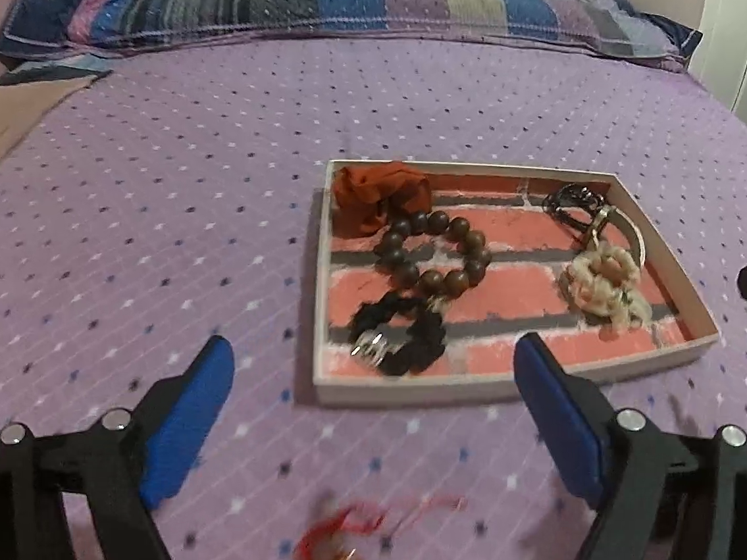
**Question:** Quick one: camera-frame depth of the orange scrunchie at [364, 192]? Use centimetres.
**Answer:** 33.9 cm.

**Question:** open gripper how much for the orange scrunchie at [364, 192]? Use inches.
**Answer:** 2.2 in.

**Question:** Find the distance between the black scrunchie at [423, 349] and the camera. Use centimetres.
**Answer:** 26.5 cm.

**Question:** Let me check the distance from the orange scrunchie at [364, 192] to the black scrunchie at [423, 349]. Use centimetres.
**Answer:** 14.0 cm.

